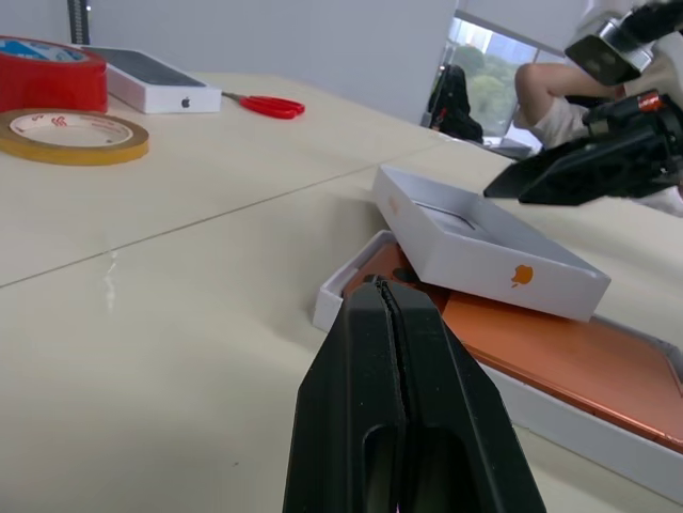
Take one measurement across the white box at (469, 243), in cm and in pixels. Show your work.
Actual span ≈ 12.7 cm
Endpoints: (383, 216), (606, 287)
Span in pixels = sqrt((606 - 383)^2 + (287 - 216)^2) = 234 px
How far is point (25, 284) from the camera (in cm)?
17.9
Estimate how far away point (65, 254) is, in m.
0.203
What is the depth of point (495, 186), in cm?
28.2
